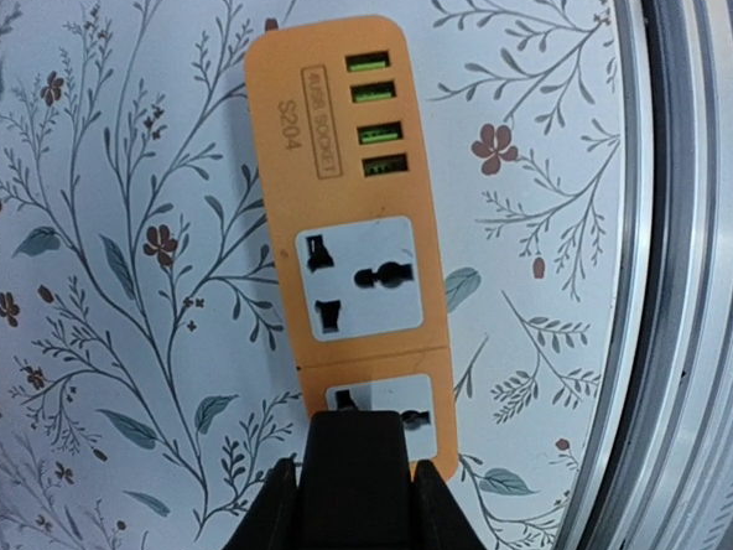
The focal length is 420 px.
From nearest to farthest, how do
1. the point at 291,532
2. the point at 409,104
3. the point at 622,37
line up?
the point at 291,532
the point at 409,104
the point at 622,37

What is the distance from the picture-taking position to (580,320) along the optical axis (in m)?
0.16

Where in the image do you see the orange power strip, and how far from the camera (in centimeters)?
(333, 157), 11.6 centimeters

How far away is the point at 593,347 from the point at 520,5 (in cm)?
14.5

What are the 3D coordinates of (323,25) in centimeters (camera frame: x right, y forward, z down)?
(-1.2, 10.8, -7.2)

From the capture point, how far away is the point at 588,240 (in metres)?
0.15

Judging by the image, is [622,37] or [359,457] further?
[622,37]

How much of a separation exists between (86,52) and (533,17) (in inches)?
7.20

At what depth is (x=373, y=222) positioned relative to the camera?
12.0 cm

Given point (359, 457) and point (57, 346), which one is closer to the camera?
point (359, 457)

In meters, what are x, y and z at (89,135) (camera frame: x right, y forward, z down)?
(-0.112, 0.139, -0.056)

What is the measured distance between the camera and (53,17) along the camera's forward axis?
0.13 metres

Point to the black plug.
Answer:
(355, 449)

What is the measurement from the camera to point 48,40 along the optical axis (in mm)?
129

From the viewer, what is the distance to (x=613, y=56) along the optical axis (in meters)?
0.14

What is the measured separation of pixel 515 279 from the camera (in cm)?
15.7

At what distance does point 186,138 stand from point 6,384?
0.535ft

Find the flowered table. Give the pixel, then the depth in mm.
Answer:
[110,281], 151 mm

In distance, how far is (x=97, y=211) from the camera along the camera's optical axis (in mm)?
145

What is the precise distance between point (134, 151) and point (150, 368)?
8.9cm
